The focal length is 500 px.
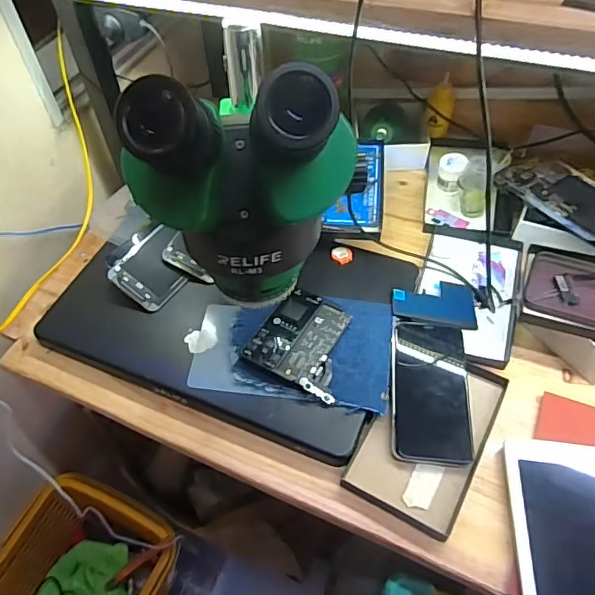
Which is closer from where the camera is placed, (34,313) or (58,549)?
(34,313)

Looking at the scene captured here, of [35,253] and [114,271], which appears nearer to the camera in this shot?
[114,271]

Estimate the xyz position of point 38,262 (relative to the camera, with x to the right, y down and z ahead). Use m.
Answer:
(-0.345, -0.045, 0.641)

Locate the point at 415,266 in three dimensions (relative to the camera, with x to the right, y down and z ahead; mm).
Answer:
(133, -33, 590)

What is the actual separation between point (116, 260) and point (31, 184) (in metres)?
0.17

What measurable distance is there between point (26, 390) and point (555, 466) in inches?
27.42

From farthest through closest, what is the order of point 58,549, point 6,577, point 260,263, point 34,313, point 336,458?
point 58,549, point 6,577, point 34,313, point 336,458, point 260,263

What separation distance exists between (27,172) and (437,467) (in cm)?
57.5

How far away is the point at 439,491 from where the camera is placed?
452mm

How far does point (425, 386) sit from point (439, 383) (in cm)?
1.4

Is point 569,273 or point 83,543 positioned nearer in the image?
point 569,273

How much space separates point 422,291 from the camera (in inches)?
22.29

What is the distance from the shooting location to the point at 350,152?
28.1 cm

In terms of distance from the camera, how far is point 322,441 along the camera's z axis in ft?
1.51

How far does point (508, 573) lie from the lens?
406mm

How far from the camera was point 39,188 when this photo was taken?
626 mm

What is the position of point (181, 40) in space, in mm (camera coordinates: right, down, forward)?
(-174, -375, 746)

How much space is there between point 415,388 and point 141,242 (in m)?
0.35

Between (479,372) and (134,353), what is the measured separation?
1.178ft

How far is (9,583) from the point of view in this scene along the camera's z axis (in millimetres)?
725

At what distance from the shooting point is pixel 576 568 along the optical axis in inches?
15.76

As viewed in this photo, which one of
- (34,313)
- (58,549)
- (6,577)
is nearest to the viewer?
(34,313)

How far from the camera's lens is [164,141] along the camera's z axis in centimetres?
21.5
